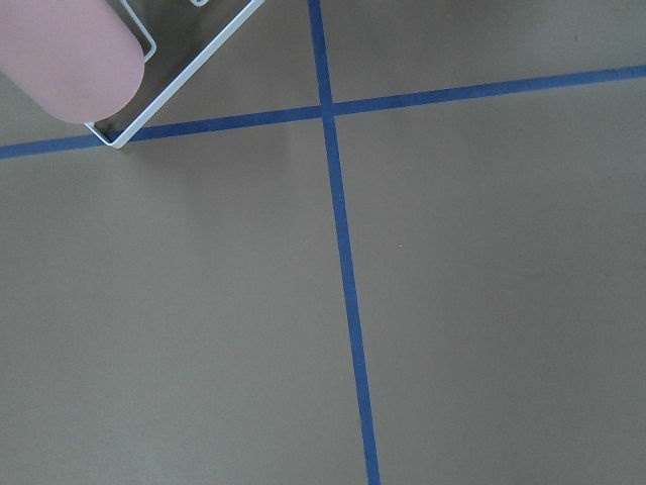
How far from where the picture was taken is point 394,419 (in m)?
0.385

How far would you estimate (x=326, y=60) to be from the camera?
0.375 m

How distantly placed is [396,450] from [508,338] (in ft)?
0.424

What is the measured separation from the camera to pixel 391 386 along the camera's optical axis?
0.384 meters

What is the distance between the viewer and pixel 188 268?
14.94 inches

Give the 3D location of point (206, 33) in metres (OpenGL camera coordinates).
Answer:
(-0.093, 0.167, -0.372)

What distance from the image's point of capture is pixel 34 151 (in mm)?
375

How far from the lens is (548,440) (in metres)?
0.386

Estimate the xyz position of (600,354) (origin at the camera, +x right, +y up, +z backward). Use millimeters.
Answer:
(227, -89, -384)

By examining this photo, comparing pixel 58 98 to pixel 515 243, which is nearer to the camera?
pixel 58 98

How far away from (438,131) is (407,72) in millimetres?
54

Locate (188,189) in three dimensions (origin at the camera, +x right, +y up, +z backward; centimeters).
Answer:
(-10.9, 4.5, -37.7)

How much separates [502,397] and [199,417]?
248 millimetres

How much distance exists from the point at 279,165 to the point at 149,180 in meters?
0.104

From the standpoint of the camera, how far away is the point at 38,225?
0.377 meters

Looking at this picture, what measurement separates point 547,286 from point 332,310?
0.578ft

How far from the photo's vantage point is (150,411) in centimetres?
38.3

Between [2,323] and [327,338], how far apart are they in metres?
0.264

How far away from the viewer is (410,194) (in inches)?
14.92

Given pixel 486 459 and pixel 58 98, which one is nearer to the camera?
pixel 58 98

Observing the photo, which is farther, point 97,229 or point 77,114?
point 97,229
